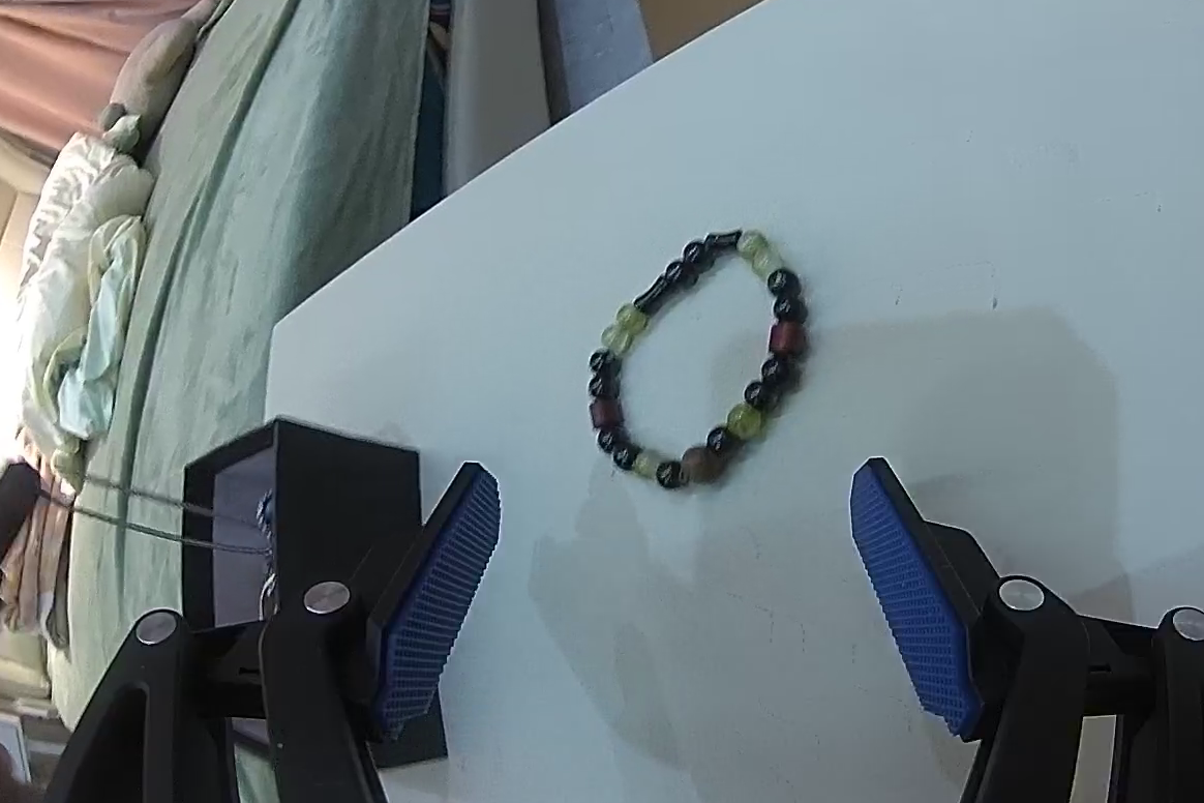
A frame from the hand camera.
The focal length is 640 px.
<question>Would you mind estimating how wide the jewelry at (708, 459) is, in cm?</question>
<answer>Around 6.8 centimeters across.</answer>
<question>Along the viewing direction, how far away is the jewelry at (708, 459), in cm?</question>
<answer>It's roughly 15.2 centimeters from the lens.</answer>
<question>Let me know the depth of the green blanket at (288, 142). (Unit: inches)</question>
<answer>Roughly 17.5 inches.</answer>
